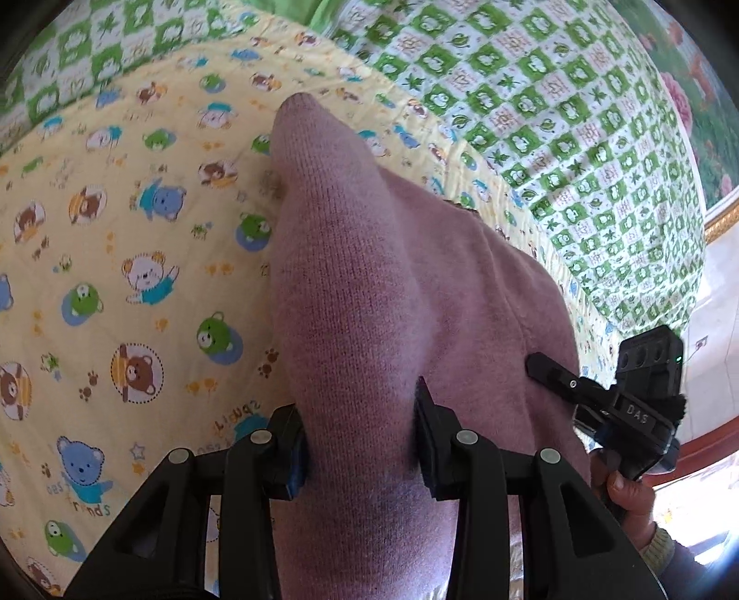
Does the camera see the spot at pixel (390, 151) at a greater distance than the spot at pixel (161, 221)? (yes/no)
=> Yes
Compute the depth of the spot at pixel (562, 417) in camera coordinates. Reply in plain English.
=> The distance from the camera to the spot at pixel (562, 417) is 15.7 centimetres.
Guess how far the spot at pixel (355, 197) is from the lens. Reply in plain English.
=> The depth of the spot at pixel (355, 197) is 9.8 centimetres.
